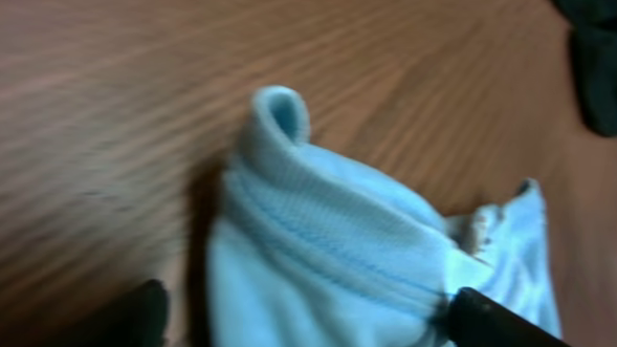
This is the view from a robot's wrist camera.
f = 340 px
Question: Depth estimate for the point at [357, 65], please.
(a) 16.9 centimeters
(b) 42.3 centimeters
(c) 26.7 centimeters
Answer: (a) 16.9 centimeters

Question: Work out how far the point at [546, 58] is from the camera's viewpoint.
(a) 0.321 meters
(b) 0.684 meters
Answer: (a) 0.321 meters

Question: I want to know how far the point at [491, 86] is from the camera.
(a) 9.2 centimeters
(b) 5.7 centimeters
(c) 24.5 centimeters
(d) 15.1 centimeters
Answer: (c) 24.5 centimeters

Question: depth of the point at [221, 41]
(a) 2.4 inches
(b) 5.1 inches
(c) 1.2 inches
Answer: (b) 5.1 inches

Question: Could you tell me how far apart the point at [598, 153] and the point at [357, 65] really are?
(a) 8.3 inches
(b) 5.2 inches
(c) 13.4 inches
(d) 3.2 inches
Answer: (c) 13.4 inches

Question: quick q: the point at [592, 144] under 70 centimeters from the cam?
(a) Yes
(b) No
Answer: (a) Yes

